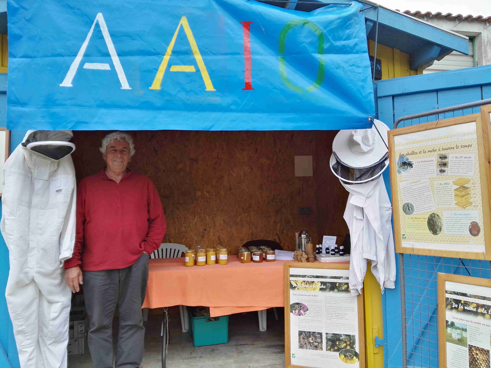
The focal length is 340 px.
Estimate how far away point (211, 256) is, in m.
3.238
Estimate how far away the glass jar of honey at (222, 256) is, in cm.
320.5
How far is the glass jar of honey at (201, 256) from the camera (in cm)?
317.6
